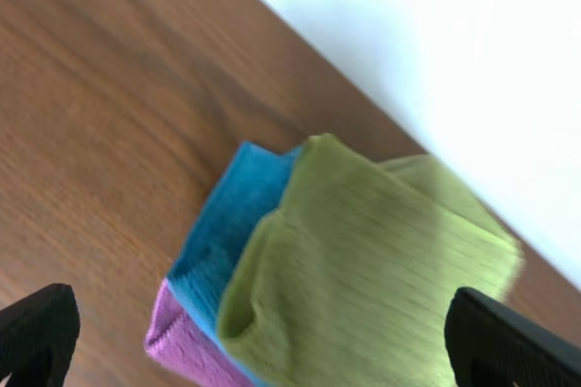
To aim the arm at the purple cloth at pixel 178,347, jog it 0.043 m left and 0.114 m down.
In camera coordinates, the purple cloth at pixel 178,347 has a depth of 0.219 m.
